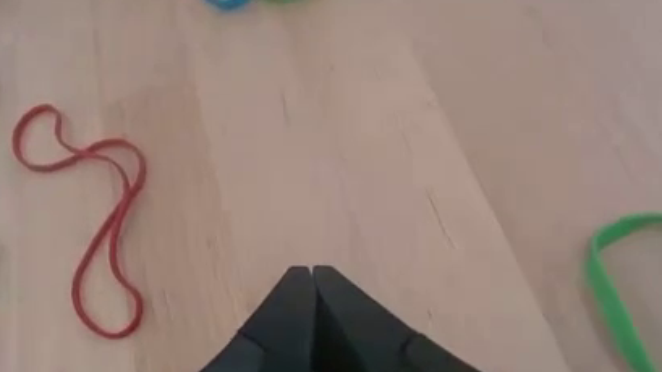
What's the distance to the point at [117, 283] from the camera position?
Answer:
Depth: 0.201 m.
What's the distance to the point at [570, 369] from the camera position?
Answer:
Depth: 0.170 m.
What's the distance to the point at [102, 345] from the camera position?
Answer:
Depth: 0.190 m.
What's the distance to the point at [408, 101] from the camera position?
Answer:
Depth: 0.221 m.
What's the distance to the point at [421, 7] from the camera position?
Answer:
Depth: 0.242 m.
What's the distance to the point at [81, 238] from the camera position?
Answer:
Depth: 0.212 m.
